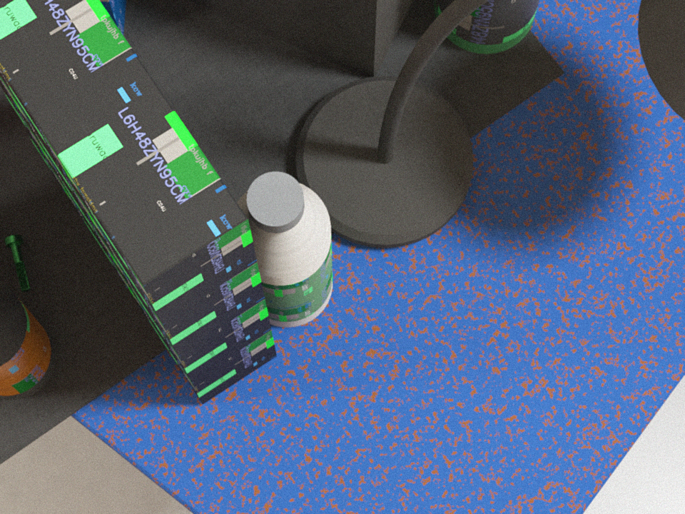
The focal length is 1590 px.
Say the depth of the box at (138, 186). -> The photo places the box at (138, 186) at a depth of 70.5cm.
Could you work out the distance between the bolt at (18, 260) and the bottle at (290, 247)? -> The bolt at (18, 260) and the bottle at (290, 247) sit about 22.5cm from each other.
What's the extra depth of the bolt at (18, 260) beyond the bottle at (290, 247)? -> From the viewpoint, the bolt at (18, 260) is farther than the bottle at (290, 247) by approximately 14.2cm.
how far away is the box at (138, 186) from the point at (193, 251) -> The estimated distance from the box at (138, 186) to the point at (193, 251) is 3.9cm.
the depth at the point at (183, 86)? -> Measured from the camera, the point at (183, 86) is 103.8cm away.
